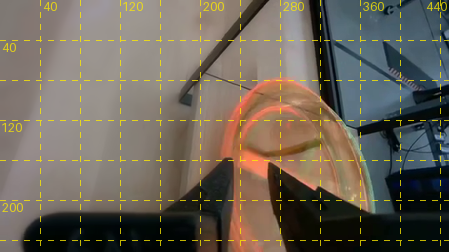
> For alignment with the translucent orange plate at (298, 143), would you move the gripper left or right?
Right.
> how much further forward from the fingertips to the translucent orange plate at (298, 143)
80 millimetres.
